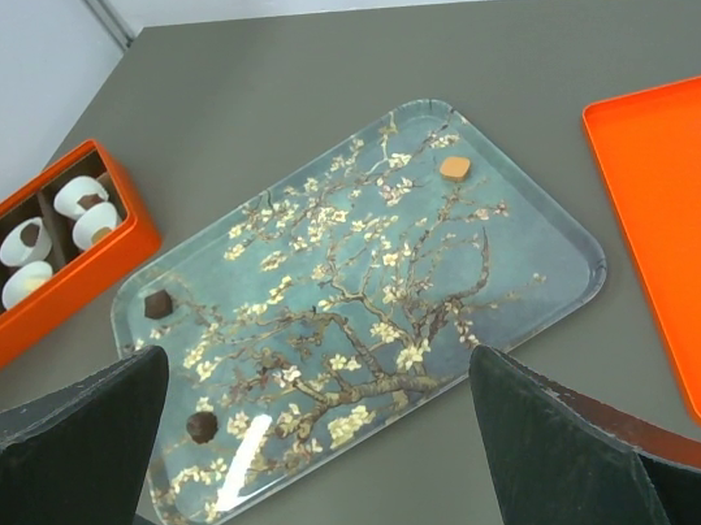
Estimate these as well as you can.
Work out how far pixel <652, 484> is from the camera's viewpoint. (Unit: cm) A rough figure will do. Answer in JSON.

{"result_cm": 7}

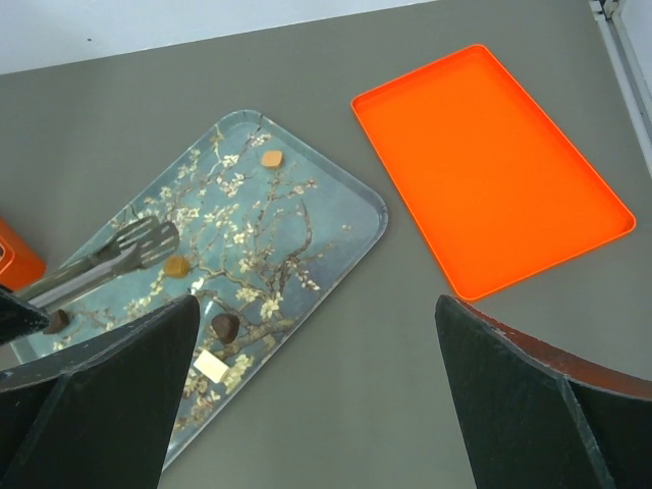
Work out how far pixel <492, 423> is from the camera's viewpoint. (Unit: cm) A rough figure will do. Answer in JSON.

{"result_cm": 10}

